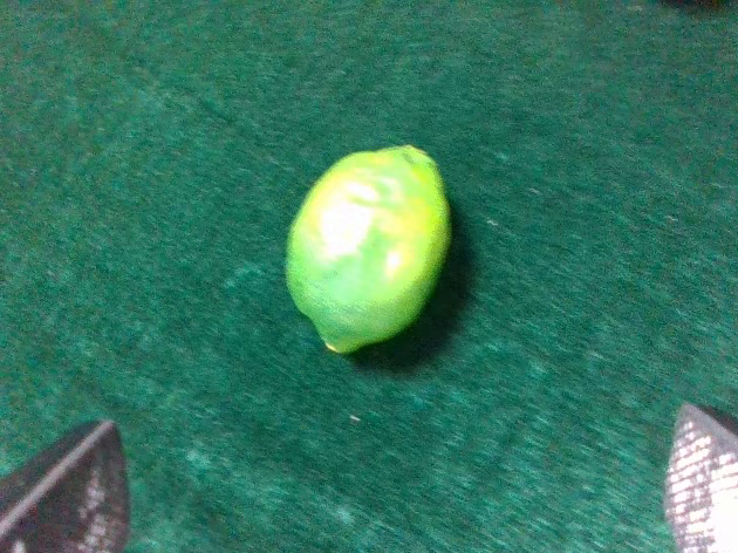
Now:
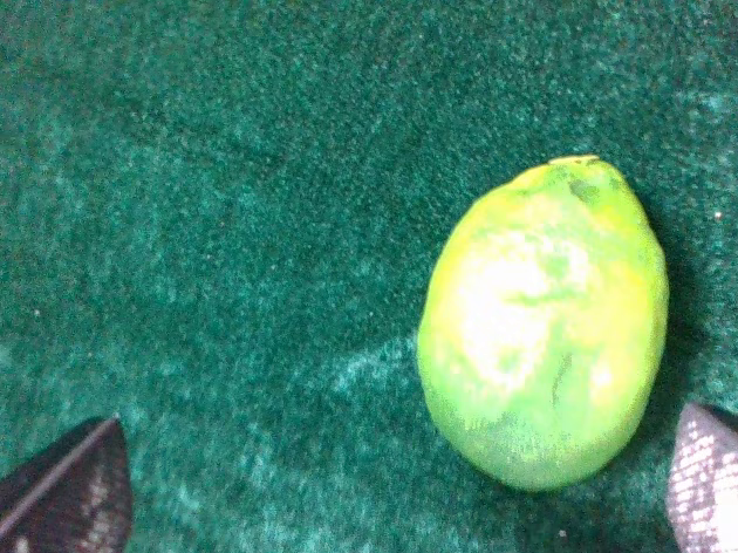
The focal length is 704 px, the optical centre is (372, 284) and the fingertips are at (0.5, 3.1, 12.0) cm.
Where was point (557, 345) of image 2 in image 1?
[373, 231]
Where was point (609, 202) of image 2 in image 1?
[423, 169]
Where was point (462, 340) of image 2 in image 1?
[319, 221]
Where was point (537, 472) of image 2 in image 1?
[346, 315]
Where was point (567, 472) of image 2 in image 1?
[365, 321]
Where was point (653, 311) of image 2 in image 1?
[432, 233]
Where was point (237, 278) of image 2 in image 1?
[175, 192]
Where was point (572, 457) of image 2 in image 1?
[369, 309]
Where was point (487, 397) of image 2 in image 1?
[326, 255]
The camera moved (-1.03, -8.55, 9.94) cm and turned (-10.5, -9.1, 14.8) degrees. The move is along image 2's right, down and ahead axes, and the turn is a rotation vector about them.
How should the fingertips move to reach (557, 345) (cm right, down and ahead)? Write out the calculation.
Same point in image 1: (373, 231)
Lens distortion: small
Without the rotation = (373, 231) rotated by (10.5, 9.1, -14.8) degrees = (455, 85)
Parallax in y = 85 - 345 = -260 px
Pixels from centre = 85 - 284 = -199 px
Depth = (focal length * move down - pixels from centre * move ahead) / parallax = (704 * (-8.55) - (-199) * 9.94) / (-260) = (-6019.2 - (-1978.06)) / (-260) = -4041.14 / (-260) = 15.5 cm
Right of the camera = (x - centre x) * depth / focal length = (557 - 372) * 15.5 / 704 = 4.1 cm
Down from the camera = (y - centre y) * depth / focal length = (345 - 284) * 15.5 / 704 = 1.3 cm
From the fingertips = (right, down, depth) - fingertips = (4.1, 1.3, 15.5) - (0.5, 3.1, 12.0) = (3.6, -1.8, 3.5) cm
Is that point where the fingertips would close? no
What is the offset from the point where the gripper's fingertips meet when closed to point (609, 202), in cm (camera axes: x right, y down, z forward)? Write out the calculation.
Same point in image 1: (423, 169)
Lens distortion: small
Without the rotation = (423, 169) rotated by (10.5, 9.1, -14.8) degrees = (491, 3)
Parallax in y = 3 - 202 = -199 px
Pixels from centre = 3 - 284 = -281 px
Depth = (focal length * move down - pixels from centre * move ahead) / parallax = (704 * (-8.55) - (-281) * 9.94) / (-199) = (-6019.2 - (-2793.14)) / (-199) = -3226.06 / (-199) = 16.2 cm
Right of the camera = (x - centre x) * depth / focal length = (609 - 372) * 16.2 / 704 = 5.5 cm
Down from the camera = (y - centre y) * depth / focal length = (202 - 284) * 16.2 / 704 = -1.9 cm
From the fingertips = (right, down, depth) - fingertips = (5.5, -1.9, 16.2) - (0.5, 3.1, 12.0) = (5.0, -5.0, 4.2) cm
Is that point where the fingertips would close? no
